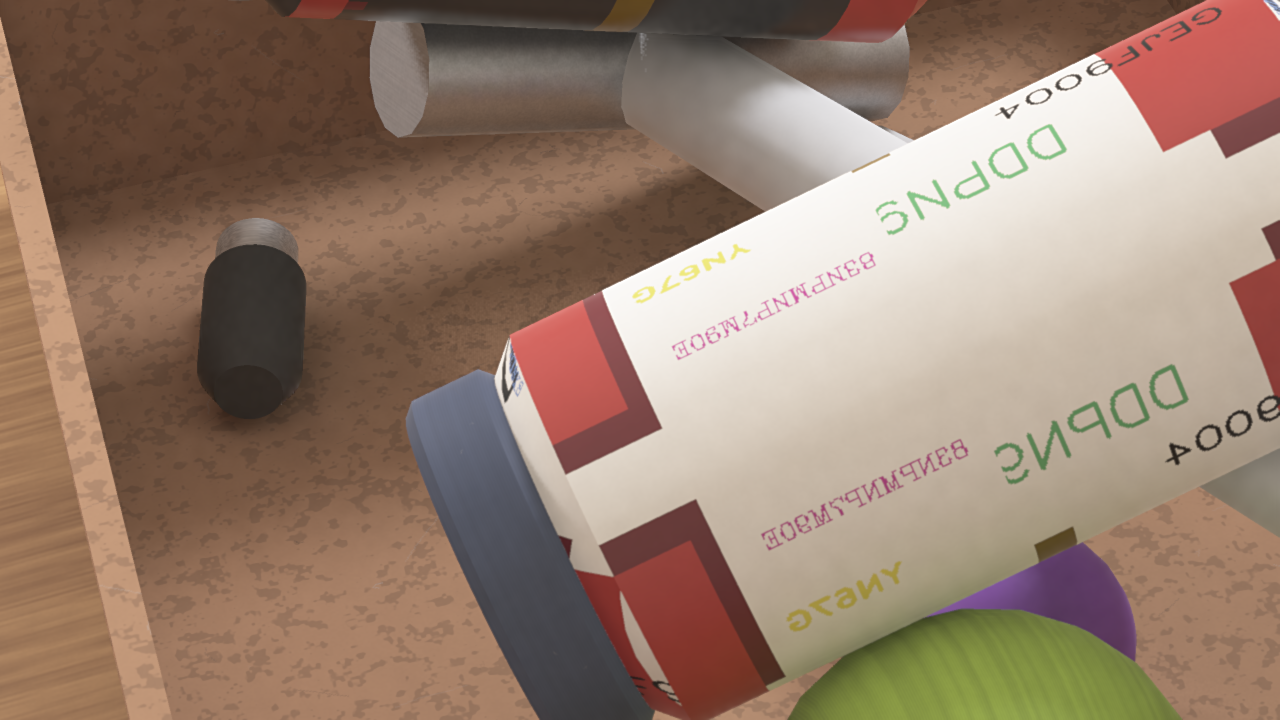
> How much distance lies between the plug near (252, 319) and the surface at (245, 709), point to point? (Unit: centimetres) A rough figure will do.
9
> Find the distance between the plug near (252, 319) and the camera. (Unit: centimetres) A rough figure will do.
76
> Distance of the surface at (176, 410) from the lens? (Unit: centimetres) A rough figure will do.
78
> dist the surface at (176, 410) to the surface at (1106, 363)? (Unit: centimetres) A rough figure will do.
26
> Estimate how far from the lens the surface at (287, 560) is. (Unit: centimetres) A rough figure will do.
74
